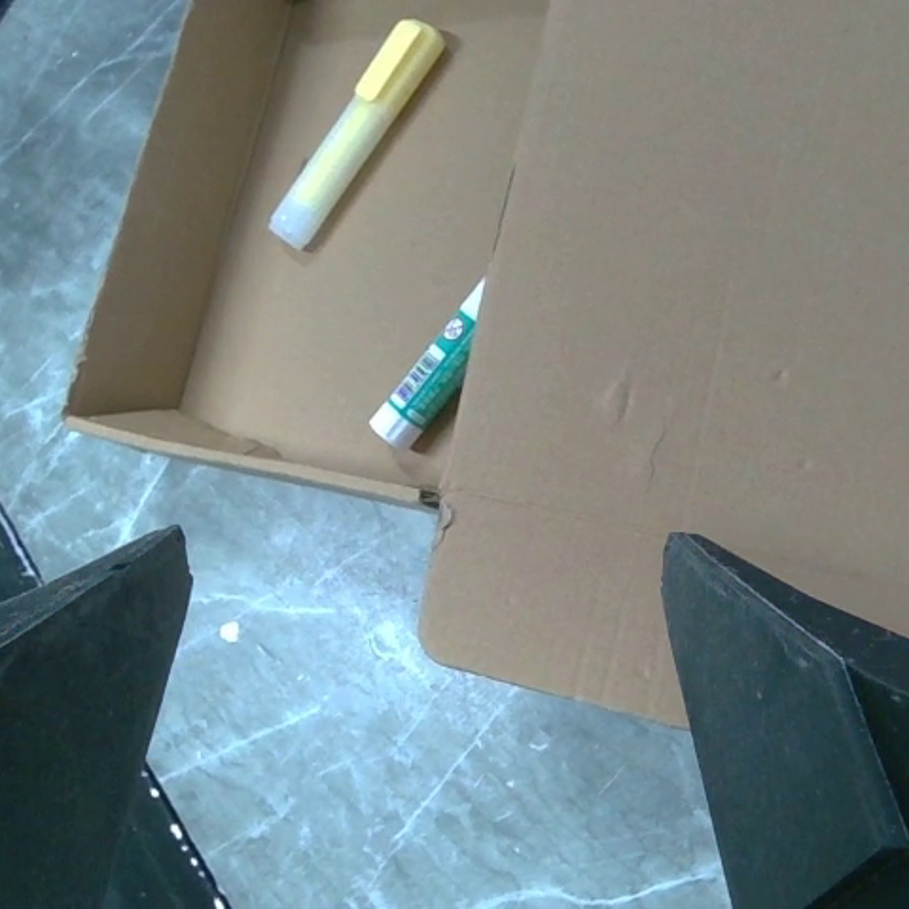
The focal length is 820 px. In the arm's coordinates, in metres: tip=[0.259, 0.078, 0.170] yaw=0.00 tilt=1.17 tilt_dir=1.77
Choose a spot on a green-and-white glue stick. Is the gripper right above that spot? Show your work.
Green-and-white glue stick: at (432, 383)
Spot straight below the gripper: (586, 594)
Error right in the image ≈ -0.072 m
Error up in the image ≈ 0.088 m
Image right, in the arm's axes = (cos(yaw), sin(yaw)) = (cos(0.00), sin(0.00)) = (1.000, 0.000)
Image up, in the arm's axes = (-sin(yaw), cos(yaw)) = (0.000, 1.000)
Move = error right × image right + error up × image up = -0.072 × (1.000, 0.000) + 0.088 × (0.000, 1.000) = (-0.072, 0.088) m
Goal = tip + move = (0.259, 0.078) + (-0.072, 0.088) = (0.187, 0.166) m
Distance to move = √((-0.072)² + 0.088²) = 0.114 m
Lined up (within 0.02 m)? 0.114 ≥ 0.02, so no
